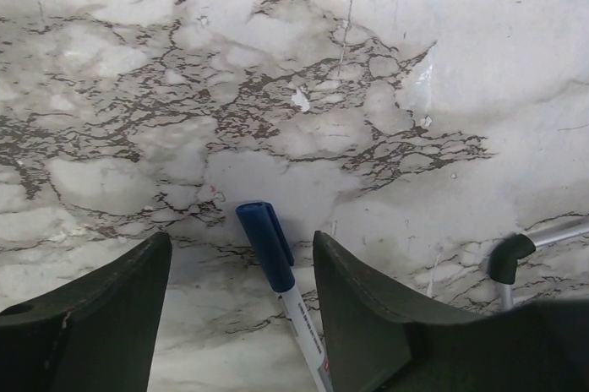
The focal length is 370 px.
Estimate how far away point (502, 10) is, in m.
0.144
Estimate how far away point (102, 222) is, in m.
0.146
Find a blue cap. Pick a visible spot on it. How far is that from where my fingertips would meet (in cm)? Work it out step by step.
Where the fingertips would meet: at (240, 240), depth ≈ 14.9 cm
Blue cap: at (259, 222), depth ≈ 14.7 cm
Forward = object depth − fingertip depth = 14.7 − 14.9 = -0.2 cm
Right of the fingertips ≈ 0.7 cm
Down from the fingertips ≈ -0.7 cm
Total distance = √(forward² + right² + down²) = √((-0.2)² + 0.7² + (-0.7)²) = 1.0 cm
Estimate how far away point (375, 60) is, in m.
0.143
